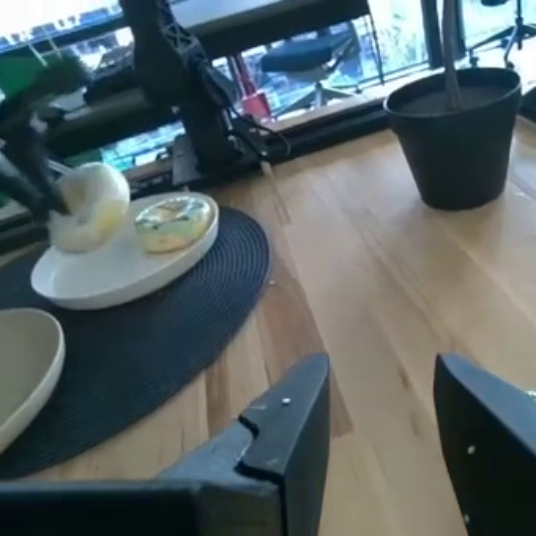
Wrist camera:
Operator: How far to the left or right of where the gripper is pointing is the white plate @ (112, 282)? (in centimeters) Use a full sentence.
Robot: The left/right gap between the gripper fingers and the white plate @ (112, 282) measures 23.1cm left.
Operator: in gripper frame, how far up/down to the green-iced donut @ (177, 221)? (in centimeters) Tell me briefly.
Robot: The gripper should go 6.3cm down.
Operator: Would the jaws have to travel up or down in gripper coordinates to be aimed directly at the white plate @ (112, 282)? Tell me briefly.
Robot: Move the gripper down.
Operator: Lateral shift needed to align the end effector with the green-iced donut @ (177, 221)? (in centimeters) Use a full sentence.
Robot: The TCP must translate sideways to align with the green-iced donut @ (177, 221), by 17.4cm left.
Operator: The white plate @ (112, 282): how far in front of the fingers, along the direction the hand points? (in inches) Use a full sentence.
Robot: The approach depth from the fingertips to the white plate @ (112, 282) is about 14.5in.
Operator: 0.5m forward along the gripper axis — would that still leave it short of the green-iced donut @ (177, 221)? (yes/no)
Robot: No.
